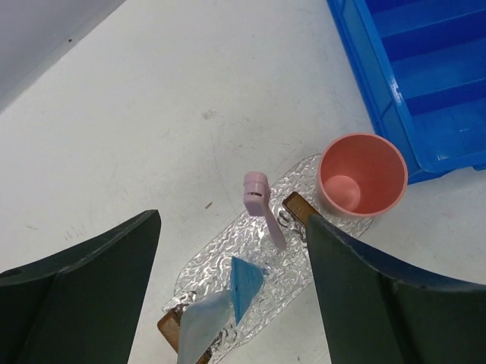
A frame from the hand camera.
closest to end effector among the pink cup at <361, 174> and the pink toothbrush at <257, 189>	The pink toothbrush
